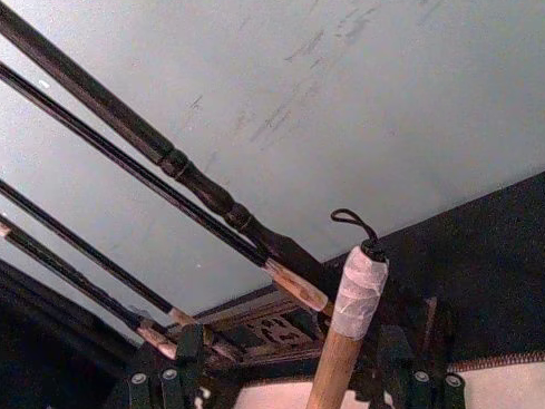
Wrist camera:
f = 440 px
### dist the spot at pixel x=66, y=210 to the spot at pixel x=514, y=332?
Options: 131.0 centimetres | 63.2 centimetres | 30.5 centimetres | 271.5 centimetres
63.2 centimetres

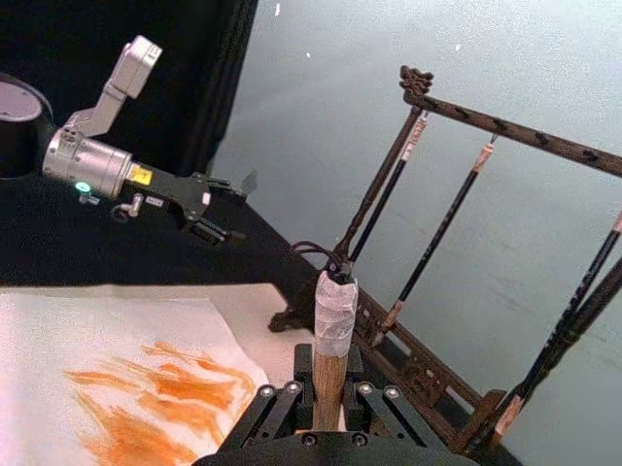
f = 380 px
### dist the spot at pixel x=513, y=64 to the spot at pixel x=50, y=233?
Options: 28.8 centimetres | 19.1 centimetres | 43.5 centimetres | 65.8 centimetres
65.8 centimetres

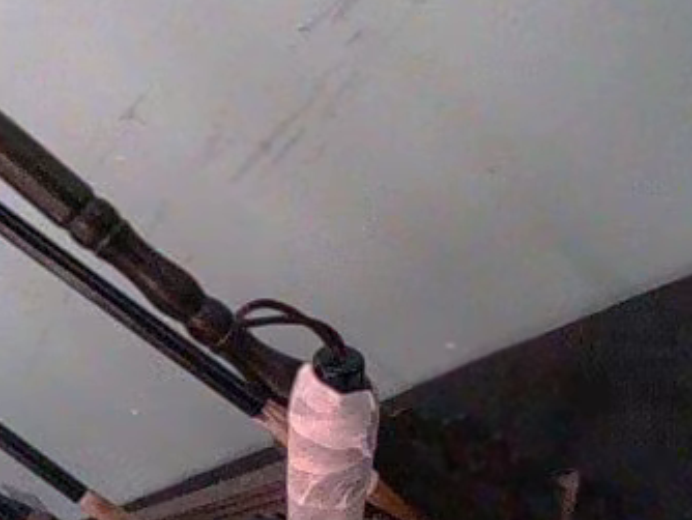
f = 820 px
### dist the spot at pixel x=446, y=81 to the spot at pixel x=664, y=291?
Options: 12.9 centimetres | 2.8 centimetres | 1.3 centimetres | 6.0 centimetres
12.9 centimetres

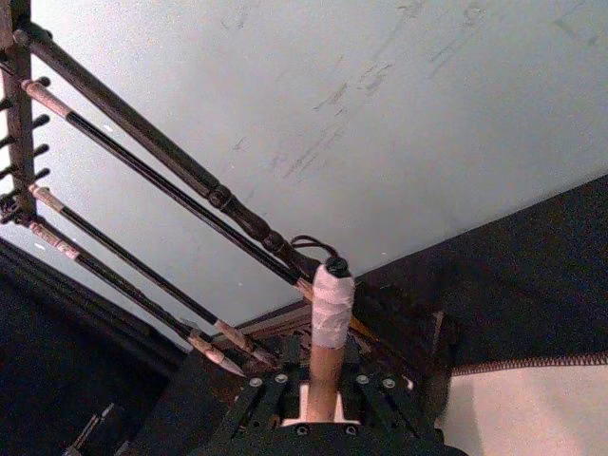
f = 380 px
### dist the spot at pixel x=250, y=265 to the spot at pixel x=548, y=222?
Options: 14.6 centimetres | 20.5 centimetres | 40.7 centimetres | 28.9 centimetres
40.7 centimetres

